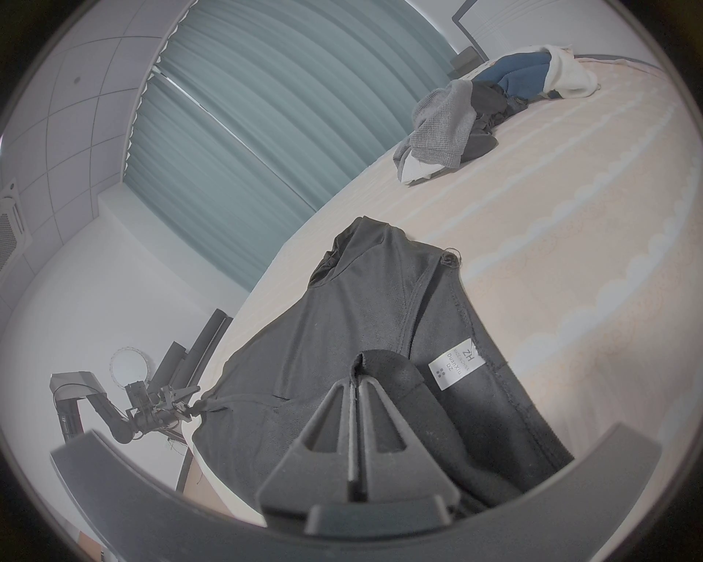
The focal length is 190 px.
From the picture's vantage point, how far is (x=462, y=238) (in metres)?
0.163

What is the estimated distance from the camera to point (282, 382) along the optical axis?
214 mm

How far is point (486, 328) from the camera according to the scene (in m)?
0.102

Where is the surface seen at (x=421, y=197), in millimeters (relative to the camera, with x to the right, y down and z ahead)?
(112, -134, 276)

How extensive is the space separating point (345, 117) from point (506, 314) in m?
1.596

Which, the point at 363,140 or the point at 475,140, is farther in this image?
the point at 363,140

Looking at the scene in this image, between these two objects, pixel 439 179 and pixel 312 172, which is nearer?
pixel 439 179

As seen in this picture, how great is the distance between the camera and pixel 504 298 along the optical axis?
0.104 m

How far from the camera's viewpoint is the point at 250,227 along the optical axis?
70.47 inches

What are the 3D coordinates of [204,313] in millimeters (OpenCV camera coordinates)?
(-1759, 381, 1898)

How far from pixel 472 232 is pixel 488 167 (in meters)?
0.131

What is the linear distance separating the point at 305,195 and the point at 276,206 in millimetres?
315

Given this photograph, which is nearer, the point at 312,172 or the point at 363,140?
the point at 363,140

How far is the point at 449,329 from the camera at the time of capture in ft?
0.394

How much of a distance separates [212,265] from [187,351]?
1113 mm

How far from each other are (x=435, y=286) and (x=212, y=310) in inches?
100.94

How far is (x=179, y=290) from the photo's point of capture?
1.761 m

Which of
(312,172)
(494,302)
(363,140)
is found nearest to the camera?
(494,302)

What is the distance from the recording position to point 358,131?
46.55 inches

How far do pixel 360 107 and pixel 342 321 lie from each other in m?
1.555

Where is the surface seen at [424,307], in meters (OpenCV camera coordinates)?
(0.058, 0.021, 0.145)

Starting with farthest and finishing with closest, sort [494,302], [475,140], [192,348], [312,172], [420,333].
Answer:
[192,348]
[312,172]
[475,140]
[420,333]
[494,302]

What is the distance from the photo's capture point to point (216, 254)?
6.703ft
